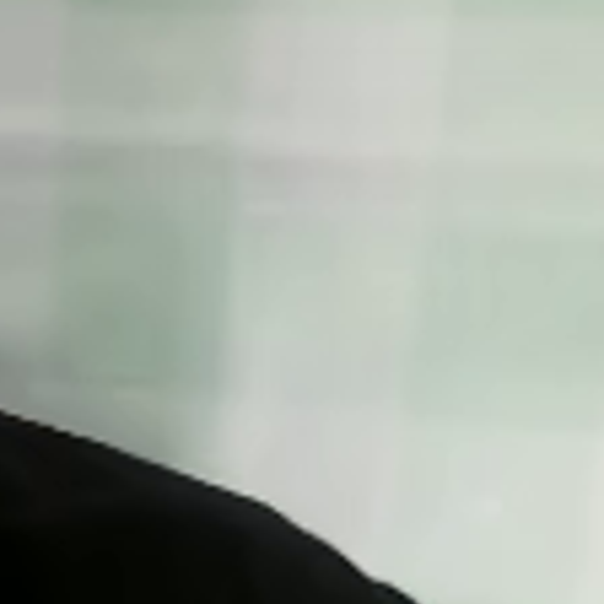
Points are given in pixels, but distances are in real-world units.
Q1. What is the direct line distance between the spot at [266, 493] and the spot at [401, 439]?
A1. 3.3 cm.

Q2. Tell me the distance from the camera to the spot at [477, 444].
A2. 27.7 cm.

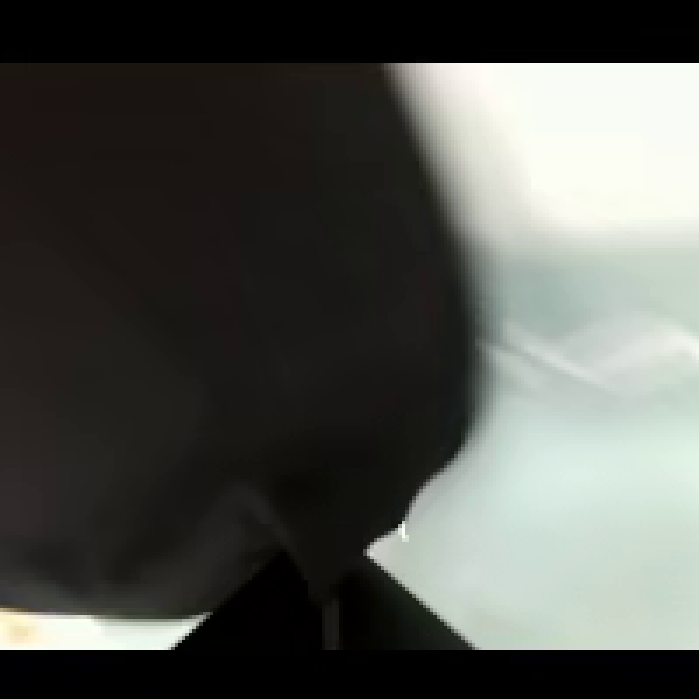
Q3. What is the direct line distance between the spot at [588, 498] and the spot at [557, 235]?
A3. 6.1 cm.

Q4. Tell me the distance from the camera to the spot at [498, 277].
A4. 16.0 cm.

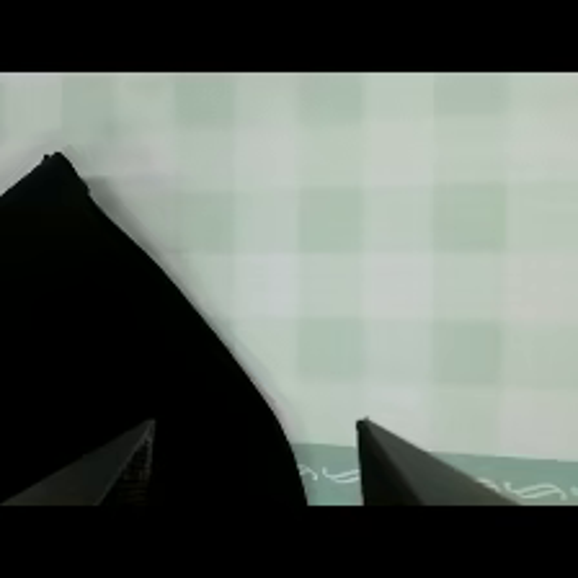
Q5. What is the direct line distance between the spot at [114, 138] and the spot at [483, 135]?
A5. 23.3 cm.

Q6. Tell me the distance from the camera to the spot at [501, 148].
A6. 34.6 cm.

